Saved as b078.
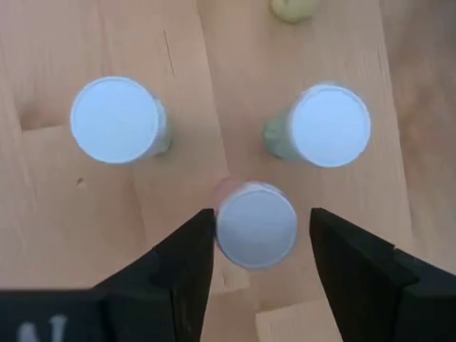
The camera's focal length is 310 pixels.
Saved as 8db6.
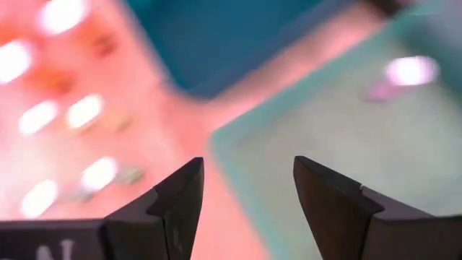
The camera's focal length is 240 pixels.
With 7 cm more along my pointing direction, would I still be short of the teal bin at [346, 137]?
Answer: yes
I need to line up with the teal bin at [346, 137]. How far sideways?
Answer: 11.7 cm right
